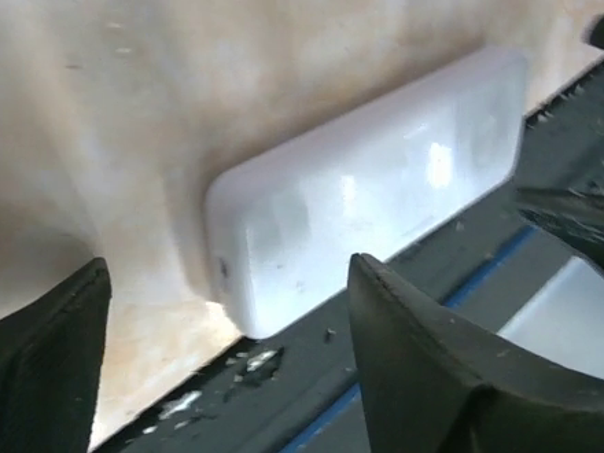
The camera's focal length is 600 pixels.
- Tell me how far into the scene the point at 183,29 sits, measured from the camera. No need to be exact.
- 5 inches
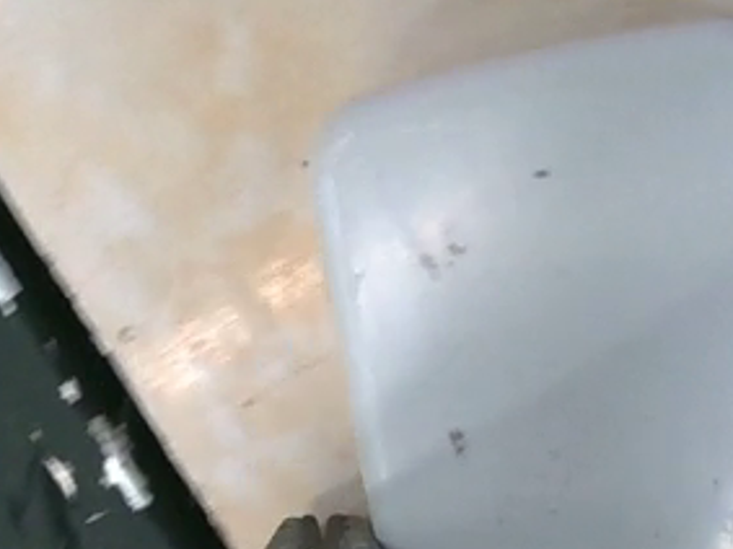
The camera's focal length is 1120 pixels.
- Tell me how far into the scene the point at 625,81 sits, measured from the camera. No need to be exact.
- 5 inches
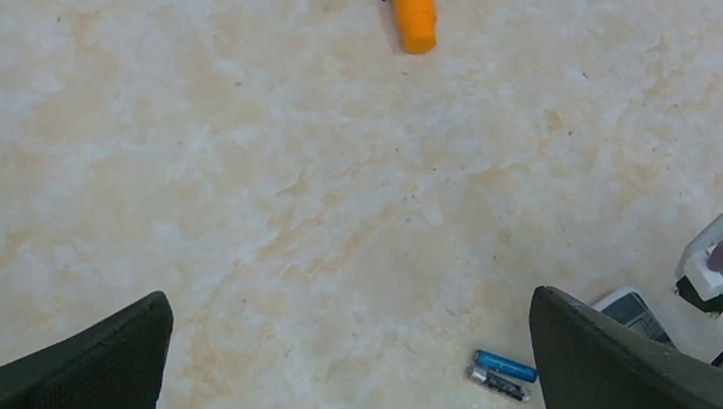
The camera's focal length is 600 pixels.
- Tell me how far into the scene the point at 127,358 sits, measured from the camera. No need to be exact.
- 5 inches
